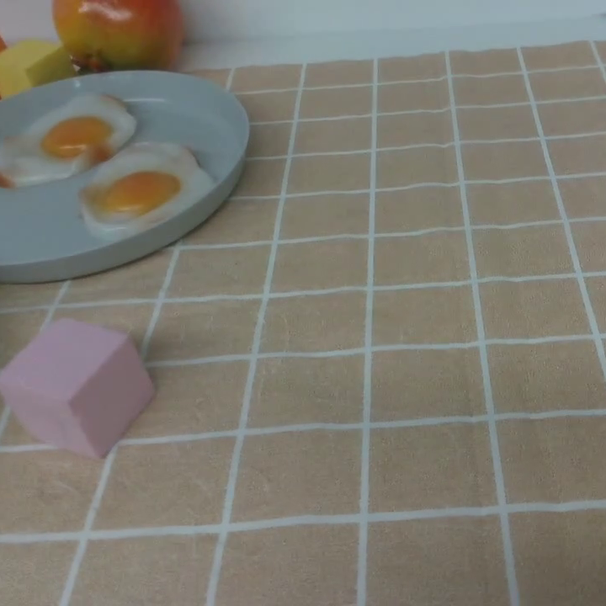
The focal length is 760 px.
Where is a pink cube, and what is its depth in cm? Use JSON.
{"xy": [76, 384], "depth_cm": 26.7}
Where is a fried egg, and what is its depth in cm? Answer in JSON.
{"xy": [82, 131], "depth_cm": 44.5}
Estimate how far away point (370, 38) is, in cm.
53.5
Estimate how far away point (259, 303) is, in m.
0.34
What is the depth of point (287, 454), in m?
0.28
